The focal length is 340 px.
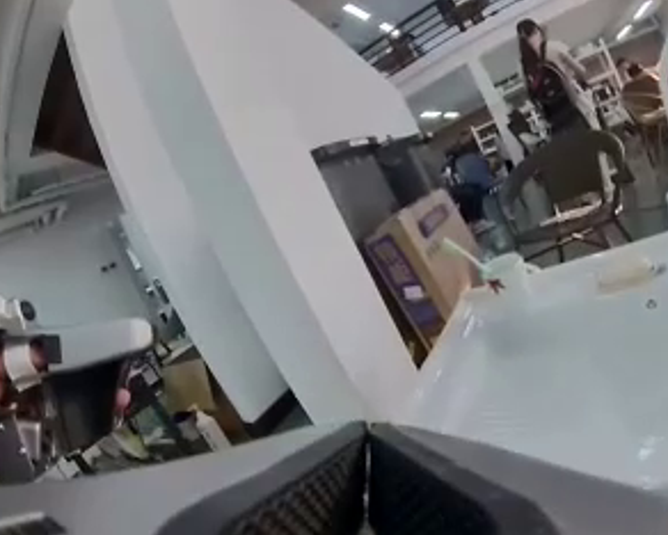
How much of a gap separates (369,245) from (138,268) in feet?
12.40

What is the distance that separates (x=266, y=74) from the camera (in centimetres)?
79.7

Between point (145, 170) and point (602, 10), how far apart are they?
6.70 metres

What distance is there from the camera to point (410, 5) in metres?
5.22

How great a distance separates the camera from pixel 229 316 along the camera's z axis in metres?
1.62

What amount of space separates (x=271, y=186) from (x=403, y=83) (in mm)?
6131

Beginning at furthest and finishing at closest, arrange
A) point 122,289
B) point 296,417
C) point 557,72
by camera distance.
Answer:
point 122,289 > point 557,72 > point 296,417

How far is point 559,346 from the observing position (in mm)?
435

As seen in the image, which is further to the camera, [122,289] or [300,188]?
[122,289]

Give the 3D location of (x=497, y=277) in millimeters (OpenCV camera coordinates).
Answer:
(278, 19, 548)

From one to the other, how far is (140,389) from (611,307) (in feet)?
5.95

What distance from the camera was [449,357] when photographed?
20.75 inches

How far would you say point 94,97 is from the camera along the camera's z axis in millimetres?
1363

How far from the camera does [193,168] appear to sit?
743mm

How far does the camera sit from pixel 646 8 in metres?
3.39

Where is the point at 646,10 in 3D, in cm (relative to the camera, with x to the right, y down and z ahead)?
(496.3, -418.7, 340.8)

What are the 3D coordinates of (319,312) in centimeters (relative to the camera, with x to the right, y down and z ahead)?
(-3.2, 9.3, 72.0)

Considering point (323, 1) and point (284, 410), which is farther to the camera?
point (323, 1)

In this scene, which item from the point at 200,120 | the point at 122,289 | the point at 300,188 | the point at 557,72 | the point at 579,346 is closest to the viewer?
the point at 579,346

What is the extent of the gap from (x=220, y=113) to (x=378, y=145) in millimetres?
896

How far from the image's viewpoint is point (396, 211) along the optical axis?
1463mm

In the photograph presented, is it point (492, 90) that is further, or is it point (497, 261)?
point (492, 90)

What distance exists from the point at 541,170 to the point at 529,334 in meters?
1.16
